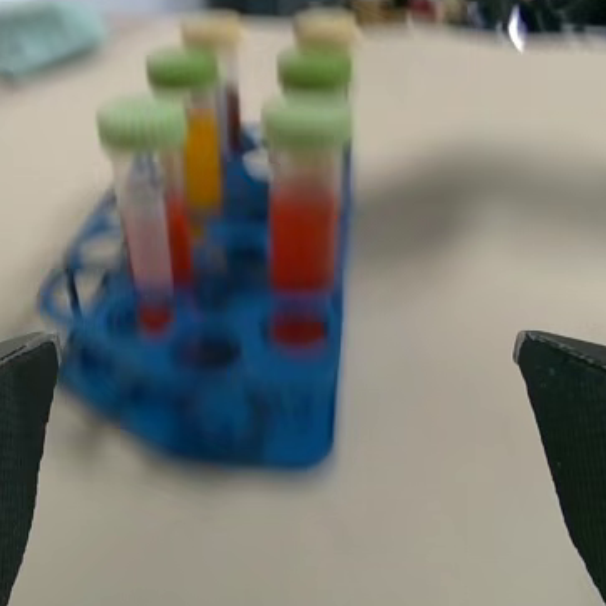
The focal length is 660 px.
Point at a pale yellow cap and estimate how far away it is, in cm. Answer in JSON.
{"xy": [211, 29], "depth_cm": 35.6}
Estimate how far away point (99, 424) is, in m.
0.275
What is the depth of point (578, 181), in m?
0.432
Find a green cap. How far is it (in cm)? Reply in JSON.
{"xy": [132, 124], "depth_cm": 24.0}
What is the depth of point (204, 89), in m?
0.305
